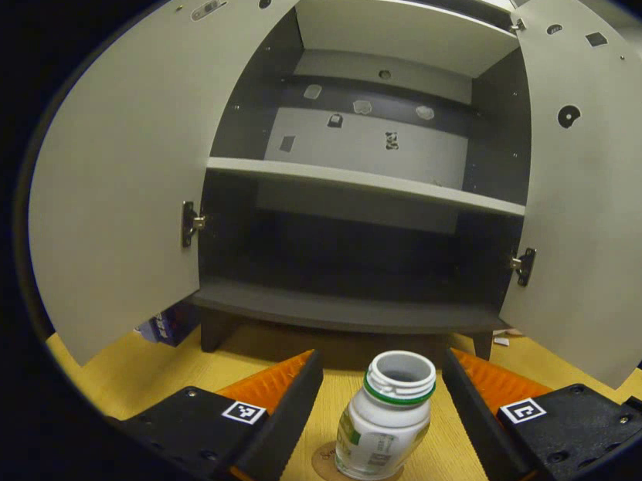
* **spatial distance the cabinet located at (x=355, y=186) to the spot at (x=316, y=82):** 44.3cm.
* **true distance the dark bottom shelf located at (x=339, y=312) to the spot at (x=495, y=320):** 23.5cm.
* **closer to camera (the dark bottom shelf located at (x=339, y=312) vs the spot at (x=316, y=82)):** The dark bottom shelf located at (x=339, y=312).
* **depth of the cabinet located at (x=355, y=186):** 30.3cm.
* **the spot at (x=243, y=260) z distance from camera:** 46.6cm.
